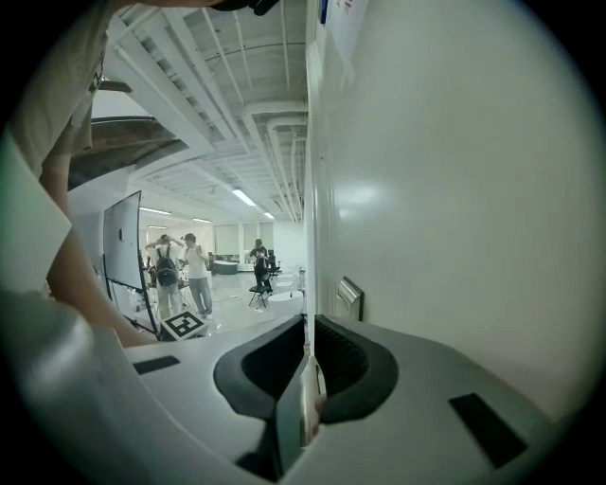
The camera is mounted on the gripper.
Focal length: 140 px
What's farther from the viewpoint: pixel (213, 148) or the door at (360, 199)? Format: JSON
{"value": "pixel (213, 148)"}
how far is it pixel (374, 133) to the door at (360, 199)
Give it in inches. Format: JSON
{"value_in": 2.5}
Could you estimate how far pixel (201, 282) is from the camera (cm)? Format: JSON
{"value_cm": 239.7}
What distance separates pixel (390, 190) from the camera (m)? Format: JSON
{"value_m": 0.085}
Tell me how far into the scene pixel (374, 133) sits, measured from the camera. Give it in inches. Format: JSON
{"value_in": 3.6}
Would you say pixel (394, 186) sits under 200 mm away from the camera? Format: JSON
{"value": true}
